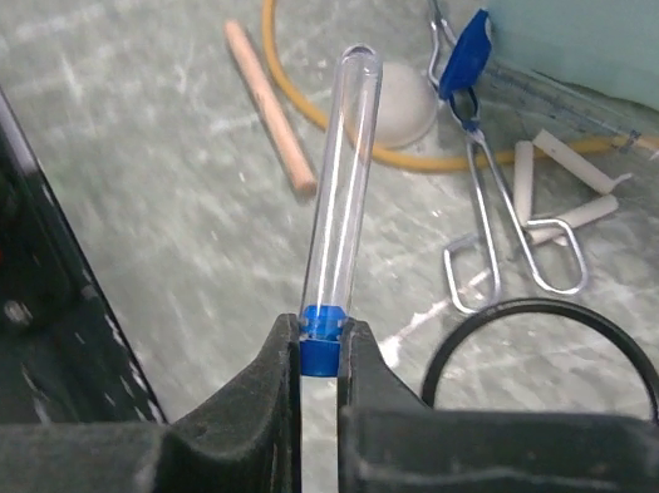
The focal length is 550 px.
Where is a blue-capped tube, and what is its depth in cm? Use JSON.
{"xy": [359, 68], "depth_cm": 13.7}
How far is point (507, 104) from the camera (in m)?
0.36
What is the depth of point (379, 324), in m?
0.33
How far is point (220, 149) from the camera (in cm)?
37.9
